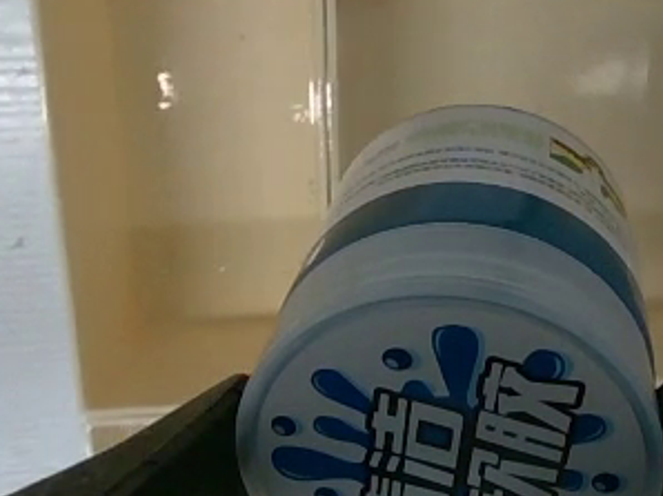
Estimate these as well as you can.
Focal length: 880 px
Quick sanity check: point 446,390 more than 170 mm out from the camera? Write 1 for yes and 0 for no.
0
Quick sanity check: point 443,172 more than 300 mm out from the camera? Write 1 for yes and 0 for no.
0
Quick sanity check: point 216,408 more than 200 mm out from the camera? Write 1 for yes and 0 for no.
0
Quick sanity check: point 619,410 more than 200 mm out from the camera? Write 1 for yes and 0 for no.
0
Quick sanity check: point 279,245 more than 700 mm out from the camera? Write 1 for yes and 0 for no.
0
